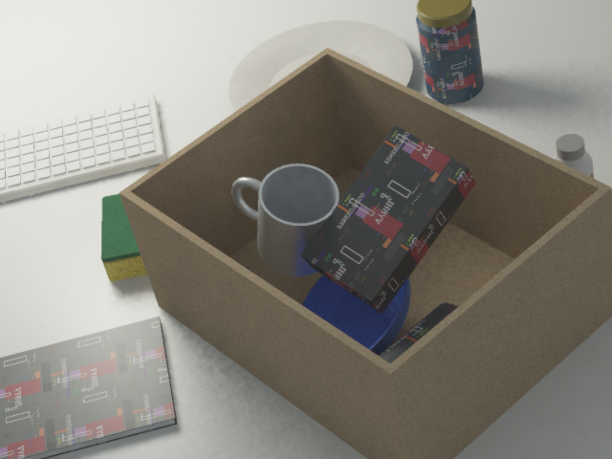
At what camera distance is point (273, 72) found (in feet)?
6.324

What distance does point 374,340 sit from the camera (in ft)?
4.992

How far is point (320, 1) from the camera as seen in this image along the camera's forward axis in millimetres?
2039

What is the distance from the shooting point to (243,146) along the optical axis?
1624 millimetres

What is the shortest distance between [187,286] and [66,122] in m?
0.452

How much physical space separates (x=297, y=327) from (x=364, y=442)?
13.5 cm

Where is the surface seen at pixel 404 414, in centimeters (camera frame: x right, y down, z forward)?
(8.9, 16.6, 133.2)

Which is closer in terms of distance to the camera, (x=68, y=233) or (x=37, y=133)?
(x=68, y=233)

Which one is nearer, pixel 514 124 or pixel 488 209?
pixel 488 209

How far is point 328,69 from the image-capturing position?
1666mm

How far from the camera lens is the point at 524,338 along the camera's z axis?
1419 millimetres

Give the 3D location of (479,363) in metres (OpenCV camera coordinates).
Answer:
(0.162, 0.125, 1.383)

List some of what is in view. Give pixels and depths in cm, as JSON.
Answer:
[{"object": "mug", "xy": [292, 204], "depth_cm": 157.8}, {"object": "jar", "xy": [449, 50], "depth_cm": 176.0}]

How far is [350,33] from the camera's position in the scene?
6.392 feet

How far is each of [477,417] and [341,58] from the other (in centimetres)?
44.7

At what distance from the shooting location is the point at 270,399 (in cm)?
152.1

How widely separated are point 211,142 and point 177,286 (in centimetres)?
15.8

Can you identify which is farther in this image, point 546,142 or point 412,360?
point 546,142
